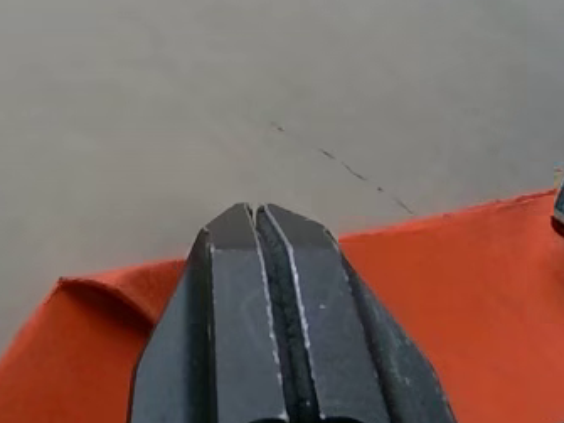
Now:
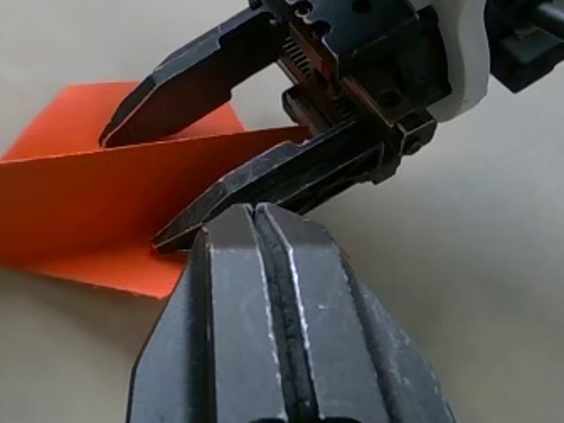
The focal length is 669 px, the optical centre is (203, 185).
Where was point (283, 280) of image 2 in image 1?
on the gripper
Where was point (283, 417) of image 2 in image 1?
on the gripper
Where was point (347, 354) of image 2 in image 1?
on the gripper
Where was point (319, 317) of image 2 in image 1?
on the gripper
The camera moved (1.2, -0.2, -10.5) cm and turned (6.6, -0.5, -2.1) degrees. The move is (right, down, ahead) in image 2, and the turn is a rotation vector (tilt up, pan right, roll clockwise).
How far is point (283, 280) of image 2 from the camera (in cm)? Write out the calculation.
Same point in image 1: it moves with the camera, so can't triangulate
Depth by eye ≈ 7.3 cm
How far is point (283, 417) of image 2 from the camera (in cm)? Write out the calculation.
Same point in image 1: it moves with the camera, so can't triangulate
Depth by eye ≈ 6.0 cm
